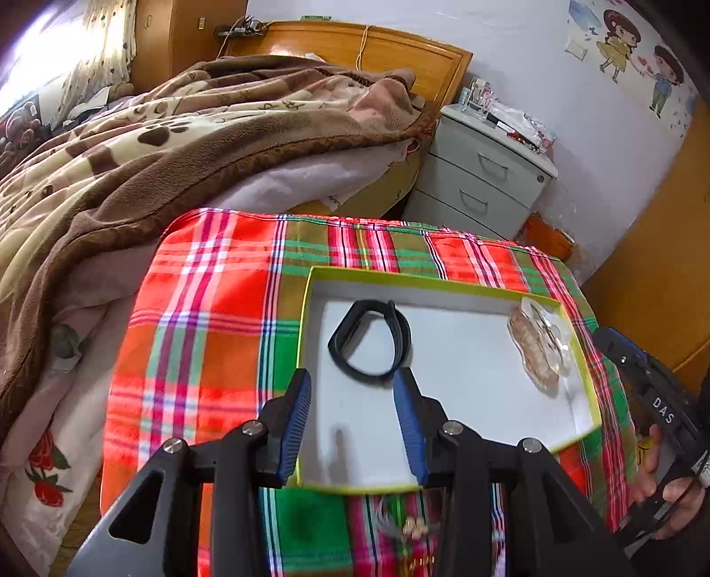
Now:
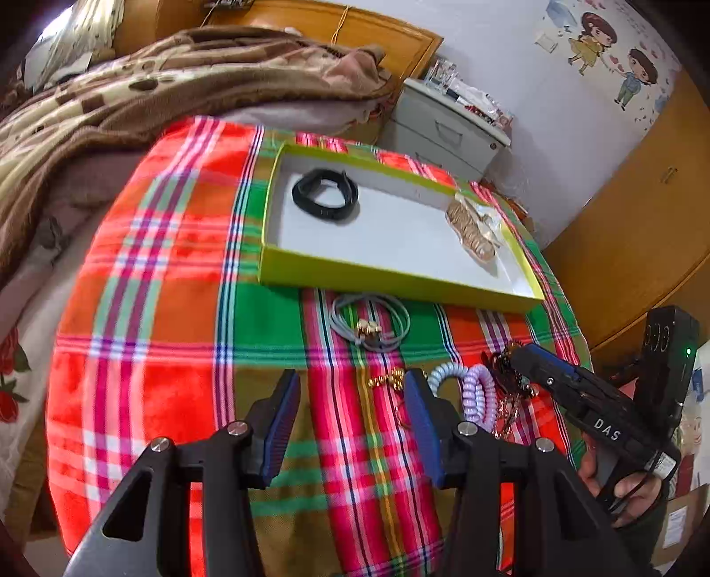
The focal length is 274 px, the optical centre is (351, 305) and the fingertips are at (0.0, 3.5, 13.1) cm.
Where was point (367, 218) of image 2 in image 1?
[421, 358]
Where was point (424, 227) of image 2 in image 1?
[483, 350]
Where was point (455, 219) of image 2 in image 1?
[518, 326]
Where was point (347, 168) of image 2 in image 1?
[395, 290]
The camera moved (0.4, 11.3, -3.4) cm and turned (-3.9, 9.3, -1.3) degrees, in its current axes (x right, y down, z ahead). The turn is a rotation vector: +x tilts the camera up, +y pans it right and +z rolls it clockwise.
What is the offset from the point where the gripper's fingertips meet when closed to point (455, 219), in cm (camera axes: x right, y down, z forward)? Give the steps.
Match in image 1: (518, 326)
Lens distortion: too large to triangulate
Depth: about 28.7 cm
Right of the camera: about 11.9 cm
Down from the camera: about -9.9 cm
Offset = (right, down, depth) - fingertips = (11.9, -9.9, 28.7) - (0.0, 3.5, 13.1) = (11.9, -13.4, 15.6) cm
Between the fingers? no
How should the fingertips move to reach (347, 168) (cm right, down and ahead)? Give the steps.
Match in image 1: (395, 290)
Lens distortion: too large to triangulate
Depth: about 25.6 cm
Right of the camera: about -0.4 cm
Down from the camera: about -14.0 cm
Offset = (right, down, depth) - fingertips = (-0.4, -14.0, 25.6) - (0.0, 3.5, 13.1) = (-0.4, -17.5, 12.5) cm
Between the fingers? no
